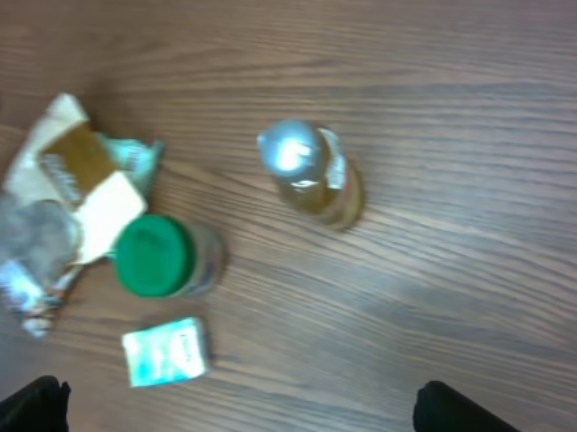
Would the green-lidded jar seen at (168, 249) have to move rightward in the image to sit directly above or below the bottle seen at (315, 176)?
yes

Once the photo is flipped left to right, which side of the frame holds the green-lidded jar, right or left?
right

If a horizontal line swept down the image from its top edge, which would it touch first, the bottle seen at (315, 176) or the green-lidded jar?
the bottle

